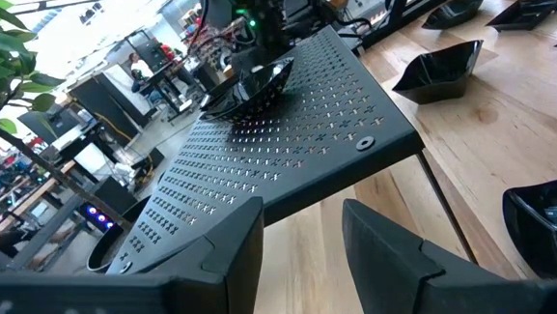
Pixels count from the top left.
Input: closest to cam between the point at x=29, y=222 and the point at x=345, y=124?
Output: Looks like the point at x=345, y=124.
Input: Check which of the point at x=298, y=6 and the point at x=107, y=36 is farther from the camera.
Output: The point at x=107, y=36 lies farther out.
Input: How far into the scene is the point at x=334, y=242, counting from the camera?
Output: Looks like 1 foot.
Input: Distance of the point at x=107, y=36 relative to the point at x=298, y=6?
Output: That's roughly 16 feet.
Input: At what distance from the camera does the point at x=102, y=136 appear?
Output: Estimated at 16 feet.
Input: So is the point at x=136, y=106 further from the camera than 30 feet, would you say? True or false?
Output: false
